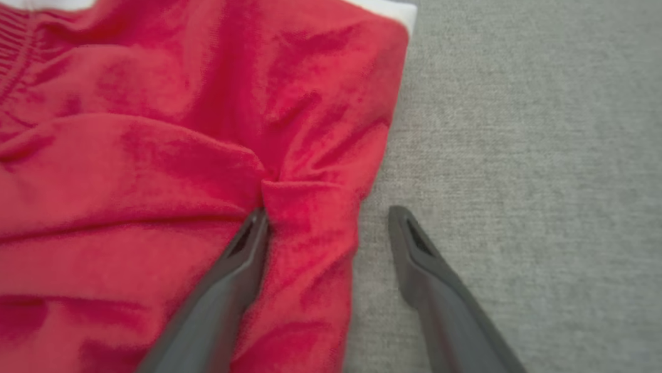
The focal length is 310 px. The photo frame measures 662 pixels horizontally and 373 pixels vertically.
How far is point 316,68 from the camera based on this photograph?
0.096 meters

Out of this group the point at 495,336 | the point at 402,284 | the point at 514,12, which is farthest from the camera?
the point at 514,12

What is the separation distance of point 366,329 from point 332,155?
0.050 meters

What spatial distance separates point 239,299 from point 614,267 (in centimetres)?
10.3

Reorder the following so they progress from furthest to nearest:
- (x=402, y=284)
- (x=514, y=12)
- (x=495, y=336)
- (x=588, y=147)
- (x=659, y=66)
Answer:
(x=514, y=12), (x=659, y=66), (x=588, y=147), (x=402, y=284), (x=495, y=336)

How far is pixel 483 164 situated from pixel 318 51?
0.067m

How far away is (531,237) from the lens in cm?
9.3

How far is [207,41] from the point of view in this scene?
0.298 feet

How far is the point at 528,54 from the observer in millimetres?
139

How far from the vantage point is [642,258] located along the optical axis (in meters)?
0.088

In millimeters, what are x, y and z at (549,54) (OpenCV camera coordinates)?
(96, -58, 138)

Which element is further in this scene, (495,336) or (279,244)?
(279,244)

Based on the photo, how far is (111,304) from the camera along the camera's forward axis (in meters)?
0.074

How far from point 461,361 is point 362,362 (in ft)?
0.090

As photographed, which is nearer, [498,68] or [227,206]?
[227,206]

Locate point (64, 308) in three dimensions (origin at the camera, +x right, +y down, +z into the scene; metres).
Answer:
(-0.069, 0.031, 0.074)

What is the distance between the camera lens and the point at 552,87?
0.126 meters

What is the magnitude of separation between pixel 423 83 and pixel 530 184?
0.058m

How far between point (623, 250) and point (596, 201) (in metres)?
0.016

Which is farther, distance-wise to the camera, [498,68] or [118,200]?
[498,68]

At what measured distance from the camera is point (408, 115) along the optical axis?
0.405 feet

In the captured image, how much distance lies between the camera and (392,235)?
0.311 feet

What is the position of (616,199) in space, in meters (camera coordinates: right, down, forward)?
(0.090, 0.004, 0.098)
